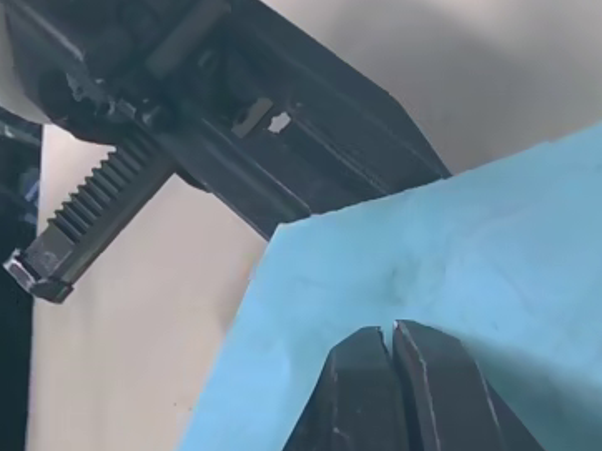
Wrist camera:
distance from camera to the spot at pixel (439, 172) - 117 mm
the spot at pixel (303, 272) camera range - 117 mm
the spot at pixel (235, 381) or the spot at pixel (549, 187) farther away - the spot at pixel (235, 381)
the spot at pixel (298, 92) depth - 126 mm
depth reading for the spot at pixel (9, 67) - 128 mm
